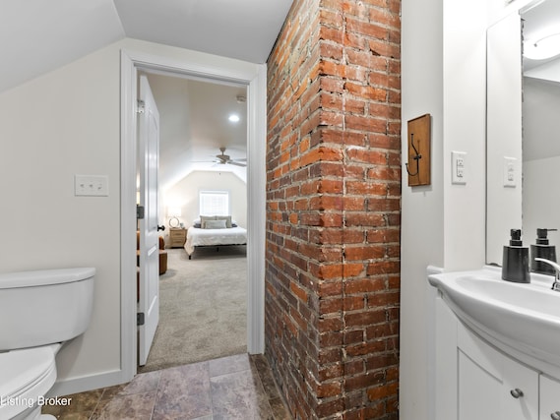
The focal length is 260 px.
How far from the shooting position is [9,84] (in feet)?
4.46

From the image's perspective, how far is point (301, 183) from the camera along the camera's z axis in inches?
48.7

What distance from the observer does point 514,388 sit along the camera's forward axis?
74cm

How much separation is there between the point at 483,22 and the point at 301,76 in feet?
2.47

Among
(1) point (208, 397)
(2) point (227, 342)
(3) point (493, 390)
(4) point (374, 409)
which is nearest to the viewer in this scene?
(3) point (493, 390)

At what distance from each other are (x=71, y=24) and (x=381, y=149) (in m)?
1.69

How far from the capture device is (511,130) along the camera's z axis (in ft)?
3.37

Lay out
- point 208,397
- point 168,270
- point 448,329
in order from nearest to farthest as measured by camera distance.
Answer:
point 448,329 → point 208,397 → point 168,270

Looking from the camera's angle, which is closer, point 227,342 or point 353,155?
point 353,155

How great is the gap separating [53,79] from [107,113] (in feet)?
1.05

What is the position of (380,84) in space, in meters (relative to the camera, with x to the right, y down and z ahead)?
(0.45, -0.57, 1.16)

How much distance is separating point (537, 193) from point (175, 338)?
2.46 metres

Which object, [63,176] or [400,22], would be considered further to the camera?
[63,176]

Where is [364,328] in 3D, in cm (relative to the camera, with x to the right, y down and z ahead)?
(37, 52, 113)

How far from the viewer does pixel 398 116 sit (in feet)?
3.92

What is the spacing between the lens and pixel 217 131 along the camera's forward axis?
387 centimetres

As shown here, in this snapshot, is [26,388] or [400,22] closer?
[26,388]

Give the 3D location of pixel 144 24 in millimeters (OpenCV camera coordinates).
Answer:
(-804, -1098, 1493)

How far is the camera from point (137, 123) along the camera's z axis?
170 centimetres

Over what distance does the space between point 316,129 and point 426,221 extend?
58 cm

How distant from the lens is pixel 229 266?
188 inches

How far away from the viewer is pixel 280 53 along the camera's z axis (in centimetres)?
156

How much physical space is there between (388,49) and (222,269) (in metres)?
4.11
